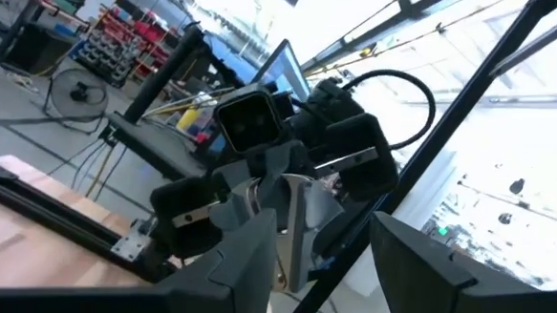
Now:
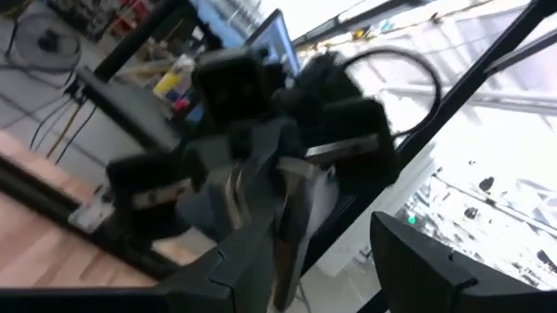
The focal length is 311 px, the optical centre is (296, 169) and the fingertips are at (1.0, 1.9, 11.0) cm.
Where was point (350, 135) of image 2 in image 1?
[352, 149]
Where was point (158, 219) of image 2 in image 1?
[193, 235]
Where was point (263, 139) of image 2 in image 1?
[276, 160]
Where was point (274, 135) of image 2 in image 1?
[285, 155]
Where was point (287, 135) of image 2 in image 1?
[296, 154]
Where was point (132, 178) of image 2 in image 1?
[172, 201]
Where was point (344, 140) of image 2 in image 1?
[348, 154]
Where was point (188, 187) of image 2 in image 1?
[216, 204]
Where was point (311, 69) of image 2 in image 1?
[318, 92]
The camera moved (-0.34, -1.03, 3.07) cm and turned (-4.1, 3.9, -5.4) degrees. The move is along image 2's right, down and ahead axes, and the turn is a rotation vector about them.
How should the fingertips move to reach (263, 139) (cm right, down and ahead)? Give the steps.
Same point in image 1: (276, 160)
Lens distortion: small
Without the rotation = (276, 160) rotated by (4.1, -3.9, 5.4) degrees = (256, 135)
Disparity in x = 256 - 263 = -7 px, too small to triangulate
Estimated depth ≈ 18.2 cm
Right of the camera = (x - centre x) × depth / focal length = (263 - 296) × 18.2 / 311 = -1.9 cm
Down from the camera = (y - centre y) × depth / focal length = (139 - 169) × 18.2 / 311 = -1.8 cm
Offset = (right, down, depth) - fingertips = (-1.9, -1.8, 18.2) - (1.0, 1.9, 11.0) = (-2.9, -3.7, 7.2) cm
If I closed now, would that point be between the fingertips? no
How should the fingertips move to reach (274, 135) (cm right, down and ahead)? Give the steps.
Same point in image 1: (285, 155)
Lens distortion: small
Without the rotation = (285, 155) rotated by (4.1, -3.9, 5.4) degrees = (266, 131)
Disparity in x = 266 - 274 = -8 px, too small to triangulate
Estimated depth ≈ 17.9 cm
Right of the camera = (x - centre x) × depth / focal length = (274 - 296) × 17.9 / 311 = -1.3 cm
Down from the camera = (y - centre y) × depth / focal length = (135 - 169) × 17.9 / 311 = -2.0 cm
Offset = (right, down, depth) - fingertips = (-1.3, -2.0, 17.9) - (1.0, 1.9, 11.0) = (-2.3, -3.9, 6.9) cm
If I closed now, would that point be between the fingertips? no
